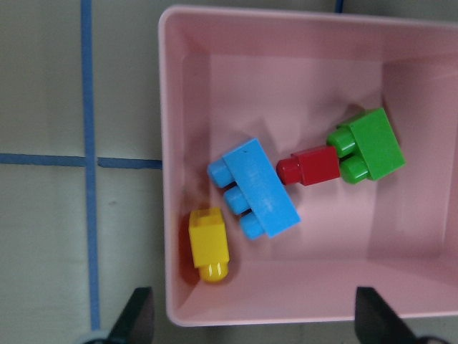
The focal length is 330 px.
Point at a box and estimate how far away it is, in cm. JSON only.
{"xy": [286, 304], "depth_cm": 29.0}
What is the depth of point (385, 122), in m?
0.320
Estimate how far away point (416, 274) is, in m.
0.350
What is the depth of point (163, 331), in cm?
37.2
